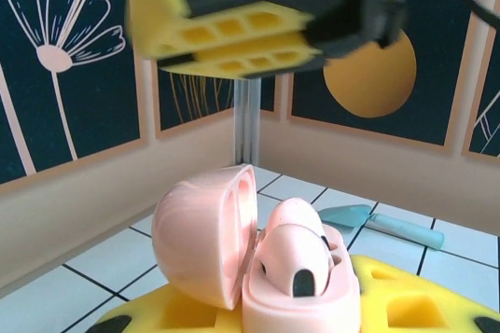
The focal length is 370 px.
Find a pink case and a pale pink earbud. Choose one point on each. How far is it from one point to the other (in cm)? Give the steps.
Pink case: pixel (206, 241), depth ~ 6.2 cm
Pale pink earbud: pixel (293, 256), depth ~ 5.9 cm
Gap in the image plane ~ 1.5 cm
Depth gap = 6.2 - 5.9 = 0.3 cm
Straight-line distance = sqrt(gap in the image plane**2 + depth gap**2) = sqrt(1.5**2 + 0.3**2) = 1.5 cm
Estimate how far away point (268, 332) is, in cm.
5.5
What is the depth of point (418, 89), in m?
0.65
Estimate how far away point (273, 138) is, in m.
0.82
